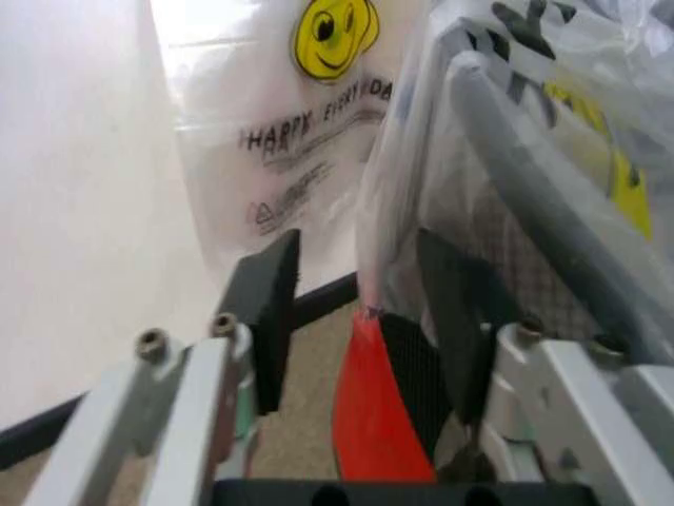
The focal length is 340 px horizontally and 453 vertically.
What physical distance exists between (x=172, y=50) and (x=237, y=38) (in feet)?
0.171

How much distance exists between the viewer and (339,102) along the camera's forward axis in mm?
376

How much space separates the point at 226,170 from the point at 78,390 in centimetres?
31.2

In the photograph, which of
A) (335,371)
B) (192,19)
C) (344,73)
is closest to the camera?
(192,19)

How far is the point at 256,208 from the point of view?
355 mm

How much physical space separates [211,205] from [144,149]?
0.260 ft

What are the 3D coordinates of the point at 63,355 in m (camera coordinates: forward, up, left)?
(0.395, -0.088, 0.320)

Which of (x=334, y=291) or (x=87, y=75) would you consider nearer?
(x=87, y=75)

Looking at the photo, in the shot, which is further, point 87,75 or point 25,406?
point 25,406

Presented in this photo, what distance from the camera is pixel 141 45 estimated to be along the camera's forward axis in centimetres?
29.0

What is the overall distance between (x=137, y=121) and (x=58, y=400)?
299 millimetres

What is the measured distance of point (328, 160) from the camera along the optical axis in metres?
0.411

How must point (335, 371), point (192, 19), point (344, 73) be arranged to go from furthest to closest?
1. point (335, 371)
2. point (344, 73)
3. point (192, 19)

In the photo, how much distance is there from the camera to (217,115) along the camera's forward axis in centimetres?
29.7

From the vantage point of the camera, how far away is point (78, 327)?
386 millimetres

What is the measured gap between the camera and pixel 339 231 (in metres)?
0.503

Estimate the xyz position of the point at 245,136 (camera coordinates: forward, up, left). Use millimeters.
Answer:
(317, 83, 84)

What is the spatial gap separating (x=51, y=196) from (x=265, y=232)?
0.651 feet

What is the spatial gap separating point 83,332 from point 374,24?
1.381 ft

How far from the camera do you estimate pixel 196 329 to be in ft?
1.555

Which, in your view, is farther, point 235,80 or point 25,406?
point 25,406

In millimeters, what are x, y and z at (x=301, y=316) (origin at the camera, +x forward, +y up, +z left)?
(576, -77, 57)

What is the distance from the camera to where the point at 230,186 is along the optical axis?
0.329 metres
